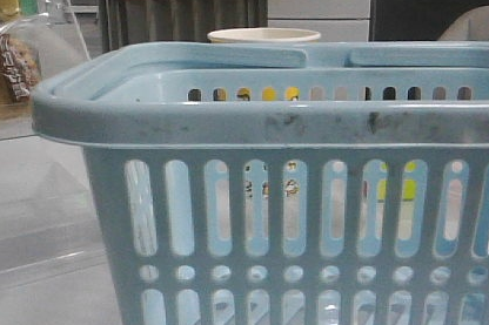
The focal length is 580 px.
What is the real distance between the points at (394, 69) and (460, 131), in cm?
21.9
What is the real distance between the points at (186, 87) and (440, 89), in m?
0.198
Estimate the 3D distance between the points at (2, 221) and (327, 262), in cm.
43.3
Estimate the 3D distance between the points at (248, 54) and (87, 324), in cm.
23.8
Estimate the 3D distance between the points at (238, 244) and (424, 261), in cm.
9.6
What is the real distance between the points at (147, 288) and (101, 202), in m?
0.051
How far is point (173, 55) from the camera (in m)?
0.448
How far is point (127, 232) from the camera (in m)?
0.295
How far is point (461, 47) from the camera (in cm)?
44.9
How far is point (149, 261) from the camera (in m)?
0.300
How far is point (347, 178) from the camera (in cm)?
27.7
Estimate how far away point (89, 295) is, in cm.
46.1
